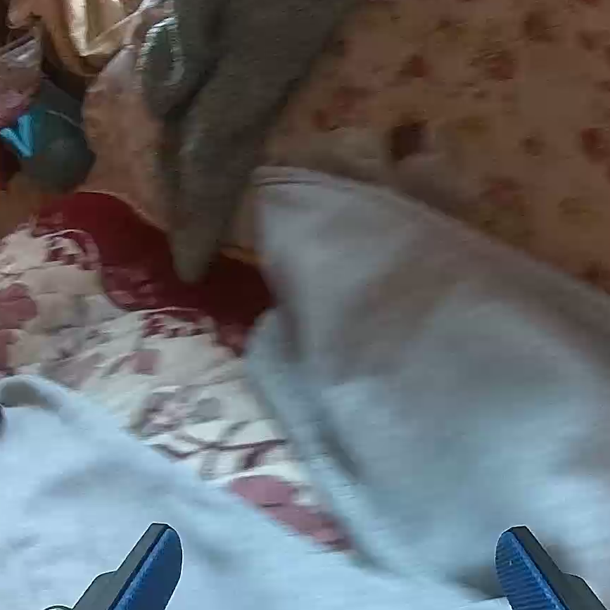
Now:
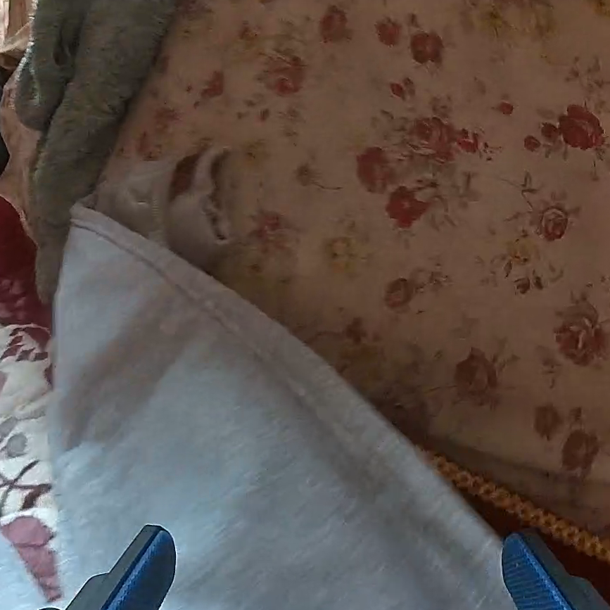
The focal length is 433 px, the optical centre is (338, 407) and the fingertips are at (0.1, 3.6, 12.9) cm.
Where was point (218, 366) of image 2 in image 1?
[494, 298]
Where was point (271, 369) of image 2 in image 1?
[546, 298]
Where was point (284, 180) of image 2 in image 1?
[510, 150]
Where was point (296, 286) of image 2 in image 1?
[539, 237]
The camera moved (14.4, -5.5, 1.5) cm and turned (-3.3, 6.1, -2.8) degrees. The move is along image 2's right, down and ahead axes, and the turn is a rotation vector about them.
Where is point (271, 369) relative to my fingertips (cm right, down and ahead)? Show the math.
Match in image 1: (546, 298)
Lens distortion: too large to triangulate
Depth: about 23.6 cm
Right of the camera = (x - centre x) * depth / focal length = (271 - 338) * 23.6 / 433 = -3.7 cm
Down from the camera = (y - centre y) * depth / focal length = (369 - 407) * 23.6 / 433 = -2.1 cm
From the fingertips = (right, down, depth) - fingertips = (-3.7, -2.1, 23.6) - (0.1, 3.6, 12.9) = (-3.8, -5.7, 10.7) cm
Would the fingertips close on that exact spot? no
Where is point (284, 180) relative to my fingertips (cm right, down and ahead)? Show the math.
Match in image 1: (510, 150)
Lens distortion: too large to triangulate
Depth: about 24.6 cm
Right of the camera: about -3.4 cm
Down from the camera: about -14.4 cm
From the fingertips = (right, down, depth) - fingertips = (-3.4, -14.4, 24.6) - (0.1, 3.6, 12.9) = (-3.5, -18.0, 11.7) cm
Would the fingertips close on that exact spot? no
